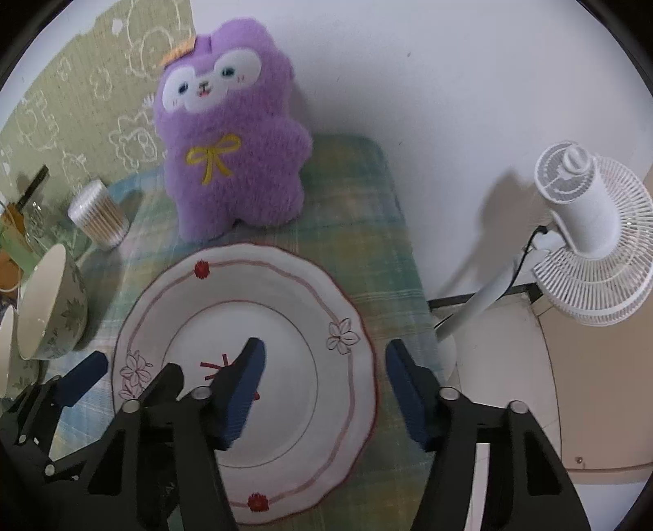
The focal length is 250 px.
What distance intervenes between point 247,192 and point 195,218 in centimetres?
5.2

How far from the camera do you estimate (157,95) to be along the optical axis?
0.478 ft

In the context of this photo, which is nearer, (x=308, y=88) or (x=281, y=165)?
(x=281, y=165)

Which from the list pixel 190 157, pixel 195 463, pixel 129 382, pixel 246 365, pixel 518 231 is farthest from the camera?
pixel 518 231

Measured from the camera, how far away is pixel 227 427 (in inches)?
2.59

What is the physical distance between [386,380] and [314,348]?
0.164 feet

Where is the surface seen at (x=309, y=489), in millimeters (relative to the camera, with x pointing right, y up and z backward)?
(-8, -104, -93)

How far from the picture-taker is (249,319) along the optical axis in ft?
0.548

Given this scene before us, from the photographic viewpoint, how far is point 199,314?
0.543 ft

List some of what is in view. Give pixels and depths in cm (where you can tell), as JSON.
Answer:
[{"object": "white fan", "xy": [584, 229]}, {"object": "purple plush toy", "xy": [233, 163], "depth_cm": 16.0}, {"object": "white scalloped plate", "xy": [286, 294], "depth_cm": 15.7}, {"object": "leaf-patterned bowl", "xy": [41, 302]}]

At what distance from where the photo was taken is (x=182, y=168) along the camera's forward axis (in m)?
0.159

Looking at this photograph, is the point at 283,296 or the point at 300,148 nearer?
the point at 283,296

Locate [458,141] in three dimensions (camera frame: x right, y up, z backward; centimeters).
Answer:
(19.9, 20.4, -29.5)

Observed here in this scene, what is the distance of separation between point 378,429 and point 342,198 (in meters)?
0.189

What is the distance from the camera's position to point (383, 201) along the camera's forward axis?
21.8 cm

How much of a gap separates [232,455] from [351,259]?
6.44 inches

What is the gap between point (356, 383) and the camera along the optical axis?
0.394ft

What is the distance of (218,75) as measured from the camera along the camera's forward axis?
0.441 ft
